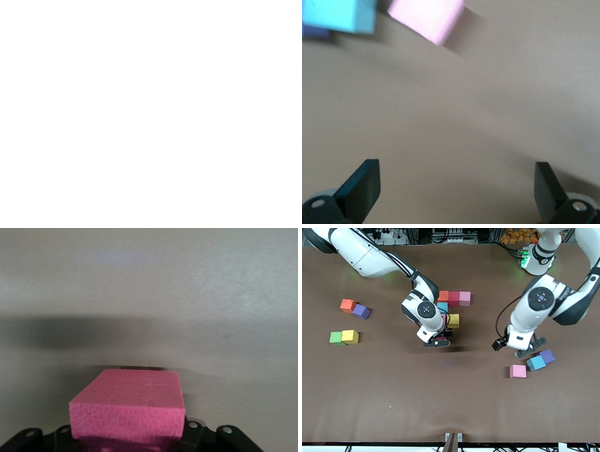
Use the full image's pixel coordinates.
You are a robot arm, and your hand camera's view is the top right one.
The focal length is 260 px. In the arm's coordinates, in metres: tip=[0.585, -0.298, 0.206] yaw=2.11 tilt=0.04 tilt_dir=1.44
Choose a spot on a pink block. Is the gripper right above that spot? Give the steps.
Pink block: at (425, 6)
Going straight down, the gripper lands at: (462, 103)
Offset right in the image ≈ -0.038 m
Offset up in the image ≈ 0.125 m
Image right, in the arm's axes = (cos(yaw), sin(yaw)) = (cos(2.11), sin(2.11)) = (-0.513, 0.858)
Image up, in the arm's axes = (-sin(yaw), cos(yaw)) = (-0.858, -0.513)
Move = offset right × image right + offset up × image up = -0.038 × (-0.513, 0.858) + 0.125 × (-0.858, -0.513) = (-0.088, -0.097) m
Target = tip + move = (0.585, -0.298) + (-0.088, -0.097) = (0.497, -0.395) m
Distance to move = √((-0.088)² + (-0.097)²) = 0.131 m
Lined up (within 0.02 m)? 0.131 ≥ 0.02, so no
